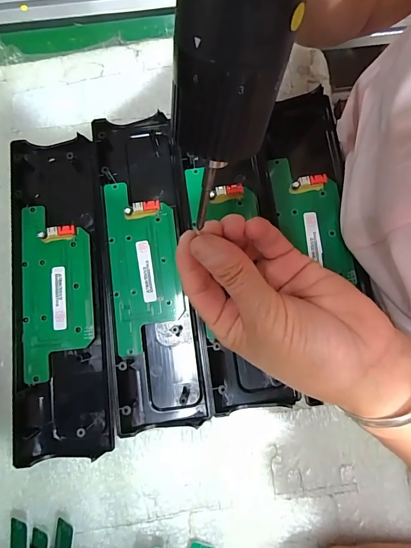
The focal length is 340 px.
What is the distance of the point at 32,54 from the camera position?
0.31m

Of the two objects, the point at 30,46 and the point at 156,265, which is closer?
the point at 156,265

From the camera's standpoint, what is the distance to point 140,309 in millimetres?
269

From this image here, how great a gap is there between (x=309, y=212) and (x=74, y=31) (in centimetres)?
28.5

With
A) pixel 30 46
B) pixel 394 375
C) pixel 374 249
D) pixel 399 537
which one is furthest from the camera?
pixel 30 46

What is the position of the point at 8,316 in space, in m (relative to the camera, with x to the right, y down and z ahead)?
(-0.157, 0.033, 0.273)

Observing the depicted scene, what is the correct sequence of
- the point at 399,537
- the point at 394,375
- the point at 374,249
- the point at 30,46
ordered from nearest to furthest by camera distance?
the point at 394,375
the point at 374,249
the point at 399,537
the point at 30,46

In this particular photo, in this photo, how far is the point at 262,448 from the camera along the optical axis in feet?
0.87

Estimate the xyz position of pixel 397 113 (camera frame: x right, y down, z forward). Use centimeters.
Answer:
(9.0, -7.5, 15.7)

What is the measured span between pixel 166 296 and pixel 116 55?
0.23m

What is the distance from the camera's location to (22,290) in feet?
0.89

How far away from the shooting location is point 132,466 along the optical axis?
264mm

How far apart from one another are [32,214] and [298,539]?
12.64 inches

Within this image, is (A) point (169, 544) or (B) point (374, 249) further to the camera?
(A) point (169, 544)

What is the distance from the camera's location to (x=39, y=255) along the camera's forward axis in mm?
273

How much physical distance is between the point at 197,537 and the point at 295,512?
74 millimetres

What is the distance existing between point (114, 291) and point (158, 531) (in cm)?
17.8

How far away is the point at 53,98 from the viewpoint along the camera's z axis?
0.979 feet

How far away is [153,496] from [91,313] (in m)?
0.14

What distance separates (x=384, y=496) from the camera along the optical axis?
0.853 feet

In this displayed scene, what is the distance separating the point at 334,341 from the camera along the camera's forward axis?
16.1cm

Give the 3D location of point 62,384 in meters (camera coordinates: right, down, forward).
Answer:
(-0.111, 0.085, 0.268)

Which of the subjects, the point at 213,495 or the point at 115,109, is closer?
the point at 213,495
